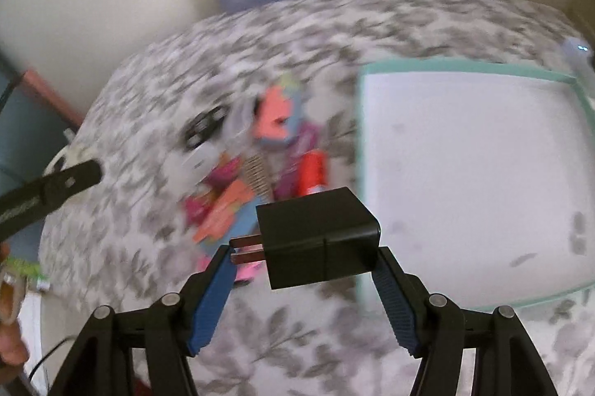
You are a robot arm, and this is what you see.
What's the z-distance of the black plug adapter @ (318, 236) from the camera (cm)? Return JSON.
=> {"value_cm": 9.9}
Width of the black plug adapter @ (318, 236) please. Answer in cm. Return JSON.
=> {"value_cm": 4.9}
